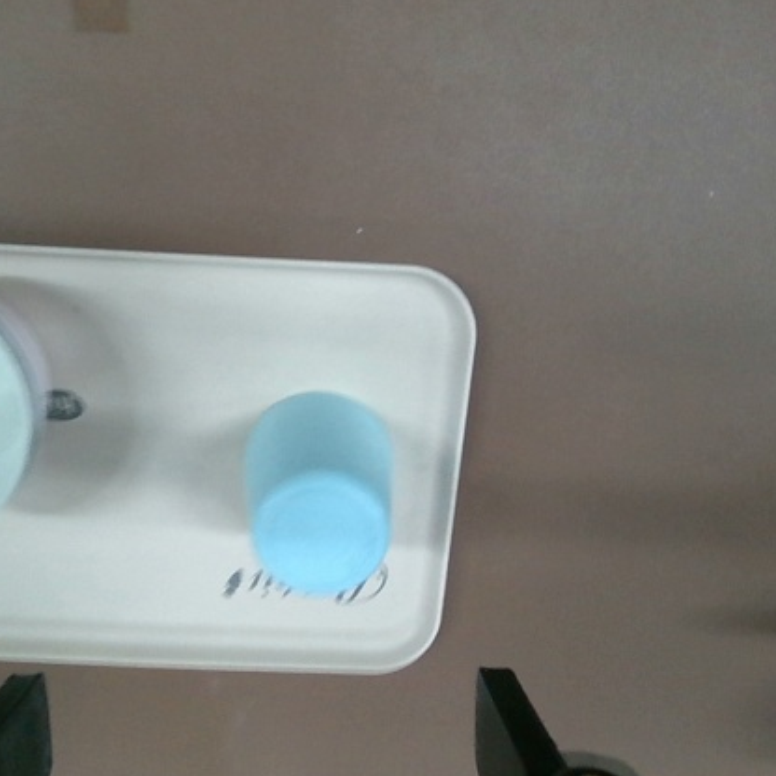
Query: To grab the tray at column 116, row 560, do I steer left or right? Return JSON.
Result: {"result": "left"}
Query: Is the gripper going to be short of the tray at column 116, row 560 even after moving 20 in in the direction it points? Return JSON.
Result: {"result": false}
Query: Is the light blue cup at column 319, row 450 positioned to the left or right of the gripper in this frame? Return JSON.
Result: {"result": "right"}
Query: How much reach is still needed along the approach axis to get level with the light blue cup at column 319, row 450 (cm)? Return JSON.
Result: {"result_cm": 14.0}
